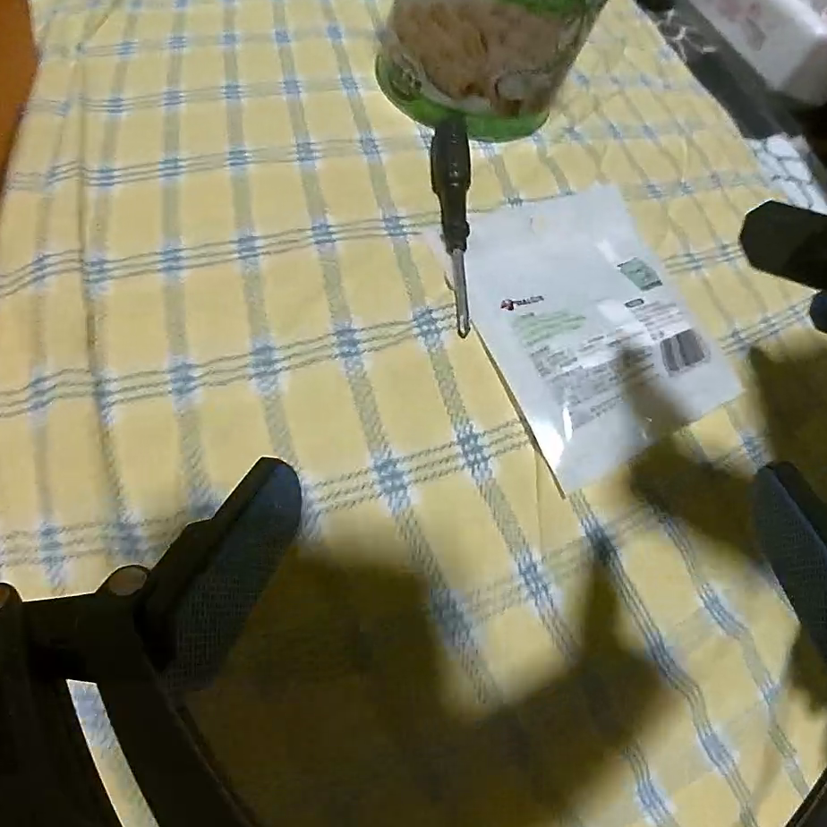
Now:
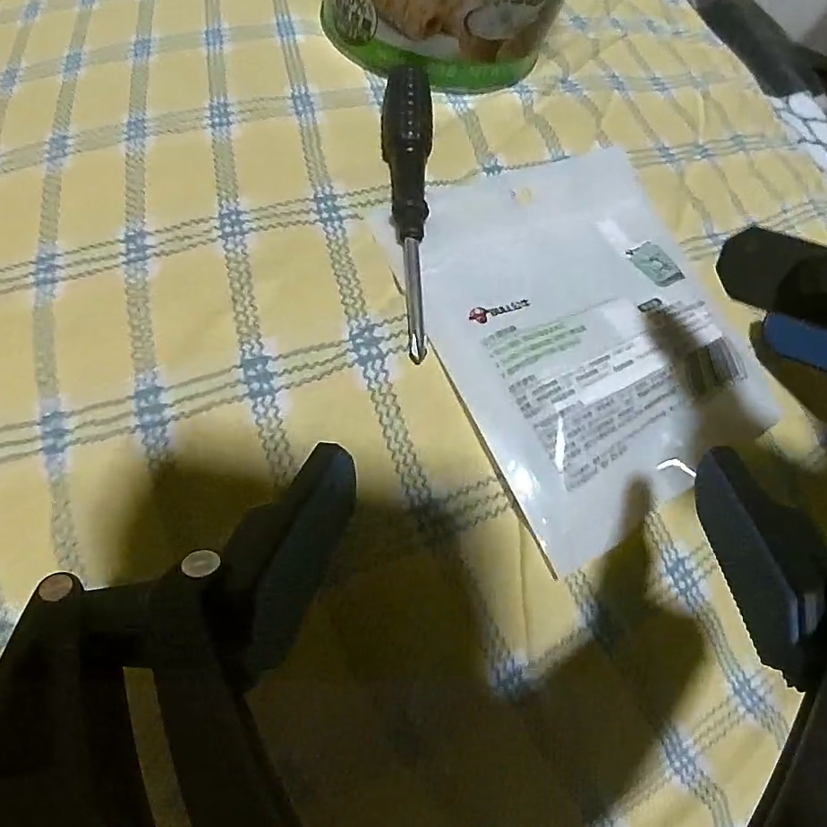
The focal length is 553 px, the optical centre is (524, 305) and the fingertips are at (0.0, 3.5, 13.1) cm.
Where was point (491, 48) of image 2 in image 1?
[515, 106]
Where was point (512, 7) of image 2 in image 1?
[531, 75]
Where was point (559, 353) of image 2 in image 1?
[566, 333]
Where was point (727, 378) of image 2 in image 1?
[694, 359]
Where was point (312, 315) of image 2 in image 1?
[386, 301]
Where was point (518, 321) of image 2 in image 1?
[536, 310]
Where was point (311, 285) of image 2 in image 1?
[383, 280]
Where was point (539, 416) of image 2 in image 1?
[551, 375]
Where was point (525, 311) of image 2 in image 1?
[541, 303]
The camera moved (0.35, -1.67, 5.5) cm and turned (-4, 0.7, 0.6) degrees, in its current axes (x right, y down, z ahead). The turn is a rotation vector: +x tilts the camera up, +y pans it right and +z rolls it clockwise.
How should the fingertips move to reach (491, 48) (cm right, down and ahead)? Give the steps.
Same point in image 1: (515, 106)
Lens distortion: too large to triangulate
Depth by eye ≈ 18.6 cm
Right of the camera ≈ -1.2 cm
Down from the camera ≈ -9.4 cm
Offset = (right, down, depth) − fingertips = (-1.2, -9.4, 18.6) − (0.0, 3.5, 13.1) = (-1.2, -12.9, 5.5) cm
Is that point where the fingertips would close? no
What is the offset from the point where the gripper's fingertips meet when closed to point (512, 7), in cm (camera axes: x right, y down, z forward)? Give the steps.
Same point in image 1: (531, 75)
Lens distortion: too large to triangulate
Depth by eye ≈ 17.1 cm
Right of the camera ≈ -0.4 cm
Down from the camera ≈ -10.3 cm
Offset = (right, down, depth) − fingertips = (-0.4, -10.3, 17.1) − (0.0, 3.5, 13.1) = (-0.4, -13.8, 4.0) cm
Is that point where the fingertips would close? no
